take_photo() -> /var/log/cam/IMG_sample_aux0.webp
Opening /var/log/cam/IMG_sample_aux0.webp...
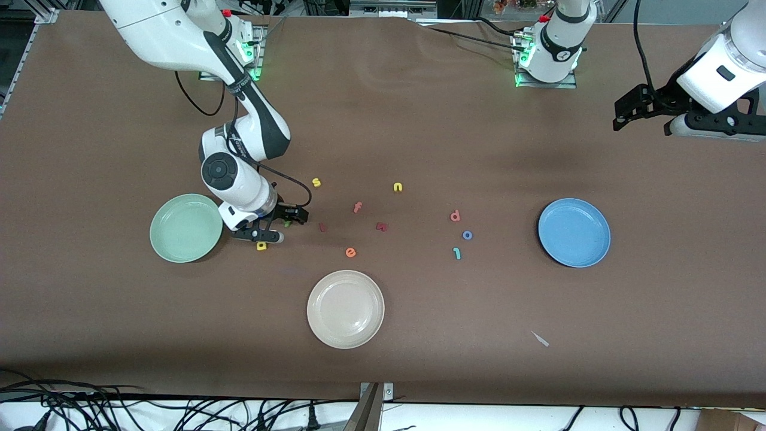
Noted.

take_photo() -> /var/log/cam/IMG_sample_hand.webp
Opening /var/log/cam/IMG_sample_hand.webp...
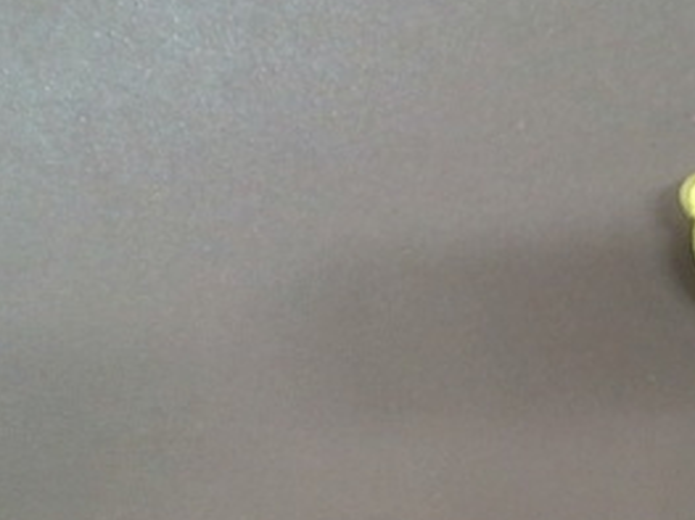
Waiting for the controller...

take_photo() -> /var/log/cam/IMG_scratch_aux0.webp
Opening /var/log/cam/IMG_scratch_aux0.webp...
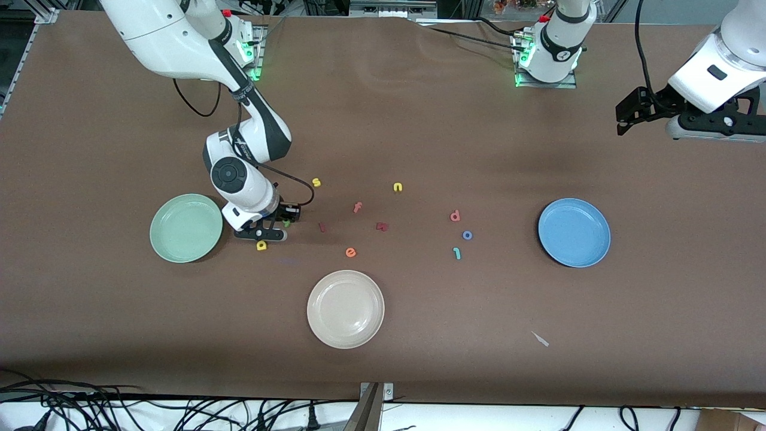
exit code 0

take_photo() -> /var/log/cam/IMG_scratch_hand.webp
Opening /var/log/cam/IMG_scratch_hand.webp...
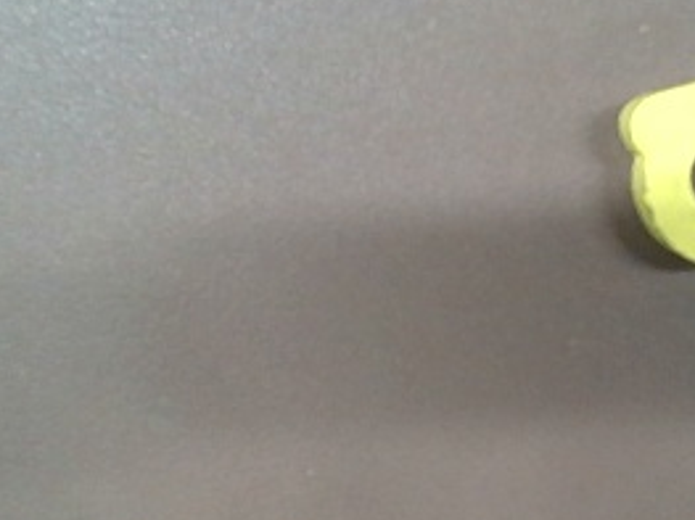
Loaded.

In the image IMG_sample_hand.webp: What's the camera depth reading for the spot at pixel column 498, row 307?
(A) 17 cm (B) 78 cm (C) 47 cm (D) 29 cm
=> A
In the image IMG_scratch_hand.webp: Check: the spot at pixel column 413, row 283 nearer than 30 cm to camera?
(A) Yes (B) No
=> A
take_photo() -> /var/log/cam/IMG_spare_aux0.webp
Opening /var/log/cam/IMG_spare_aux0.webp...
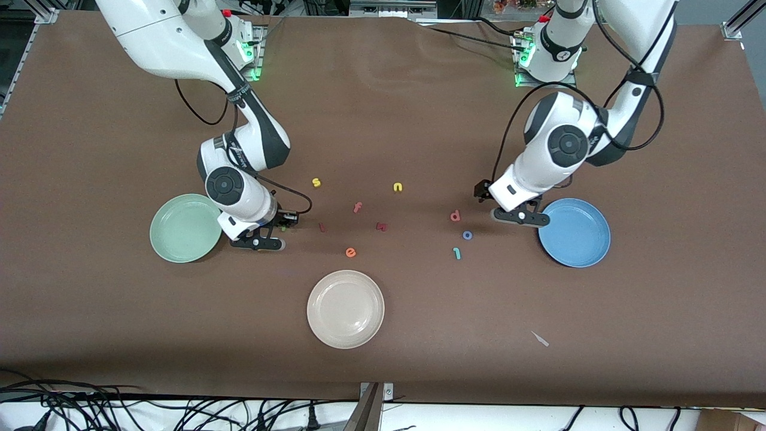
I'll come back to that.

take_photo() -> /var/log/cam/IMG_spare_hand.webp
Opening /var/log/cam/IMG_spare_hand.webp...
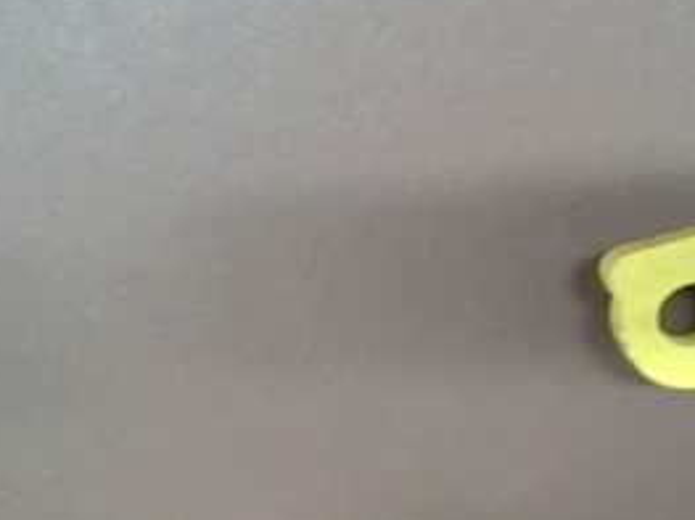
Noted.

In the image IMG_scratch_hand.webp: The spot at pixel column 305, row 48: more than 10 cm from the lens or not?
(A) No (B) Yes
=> B
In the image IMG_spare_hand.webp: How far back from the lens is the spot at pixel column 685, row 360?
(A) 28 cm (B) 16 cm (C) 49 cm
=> B
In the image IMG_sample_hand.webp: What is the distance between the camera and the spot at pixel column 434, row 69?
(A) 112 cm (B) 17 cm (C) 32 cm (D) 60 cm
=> B
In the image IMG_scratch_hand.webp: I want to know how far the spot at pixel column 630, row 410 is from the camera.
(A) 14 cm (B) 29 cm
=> A
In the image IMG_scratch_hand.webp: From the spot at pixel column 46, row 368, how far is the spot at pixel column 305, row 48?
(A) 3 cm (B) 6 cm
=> B
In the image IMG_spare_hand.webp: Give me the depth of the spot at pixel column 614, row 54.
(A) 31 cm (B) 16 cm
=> B
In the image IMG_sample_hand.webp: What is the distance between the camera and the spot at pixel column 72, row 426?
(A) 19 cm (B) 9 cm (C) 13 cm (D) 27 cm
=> A
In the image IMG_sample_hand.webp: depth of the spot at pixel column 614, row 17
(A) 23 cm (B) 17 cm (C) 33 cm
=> B
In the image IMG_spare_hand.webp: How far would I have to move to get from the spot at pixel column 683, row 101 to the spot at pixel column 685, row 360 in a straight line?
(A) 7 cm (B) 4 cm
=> B
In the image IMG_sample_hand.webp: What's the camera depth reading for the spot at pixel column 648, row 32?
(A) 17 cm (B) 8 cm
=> A
